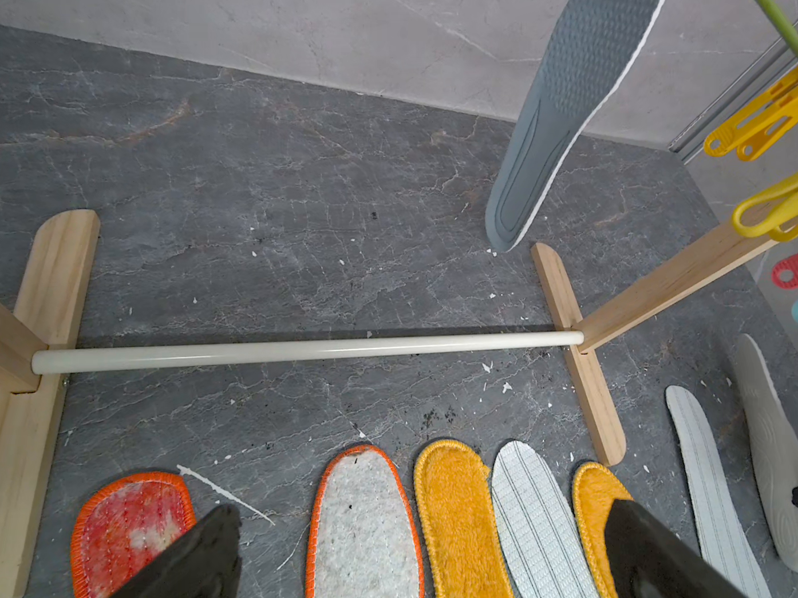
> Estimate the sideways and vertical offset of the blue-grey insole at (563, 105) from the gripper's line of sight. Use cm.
right by 10.2 cm; up by 8.9 cm
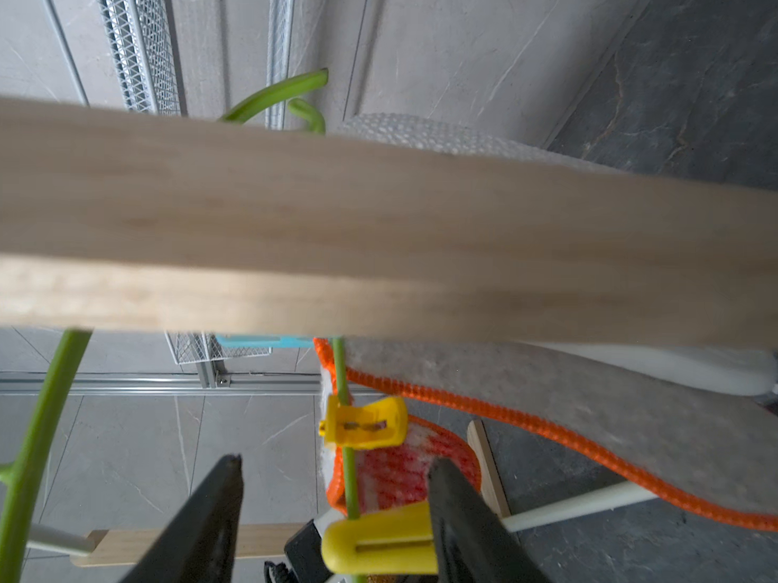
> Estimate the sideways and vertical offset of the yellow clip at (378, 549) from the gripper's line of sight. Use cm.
right by 1.1 cm; down by 2.8 cm
